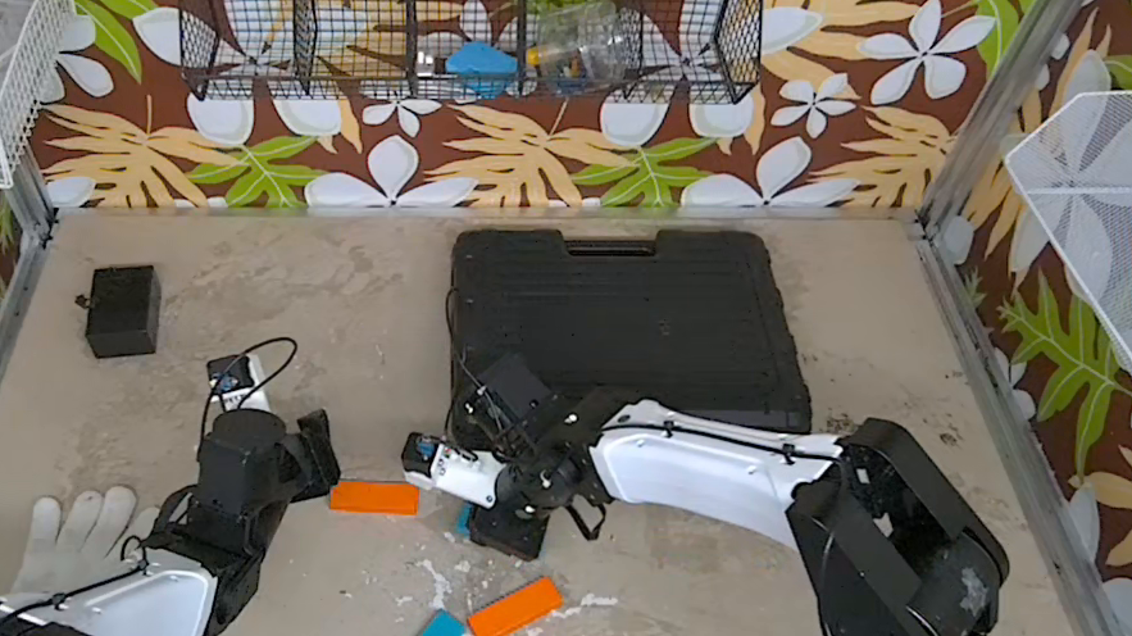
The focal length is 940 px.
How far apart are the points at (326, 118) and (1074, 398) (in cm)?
90.0
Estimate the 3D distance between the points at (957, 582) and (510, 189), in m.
0.81
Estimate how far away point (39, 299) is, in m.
1.16
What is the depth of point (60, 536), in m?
0.94
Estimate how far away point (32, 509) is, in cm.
95.6
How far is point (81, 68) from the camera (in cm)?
110.1
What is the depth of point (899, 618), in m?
0.50
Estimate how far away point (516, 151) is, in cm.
119.4
